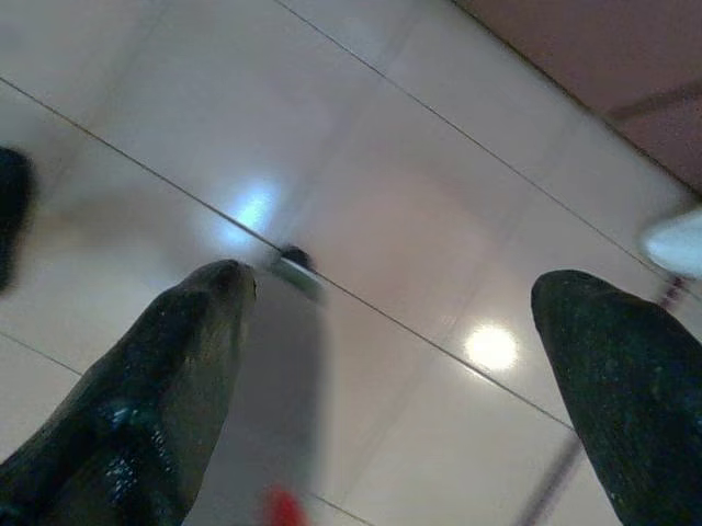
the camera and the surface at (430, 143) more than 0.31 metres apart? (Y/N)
Y
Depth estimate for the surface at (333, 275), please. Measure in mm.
663 millimetres
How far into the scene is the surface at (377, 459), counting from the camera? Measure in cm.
70.7 centimetres
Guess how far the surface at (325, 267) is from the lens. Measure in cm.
65.8 centimetres
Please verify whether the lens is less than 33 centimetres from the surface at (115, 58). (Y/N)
N
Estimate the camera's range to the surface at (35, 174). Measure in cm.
57.3 centimetres
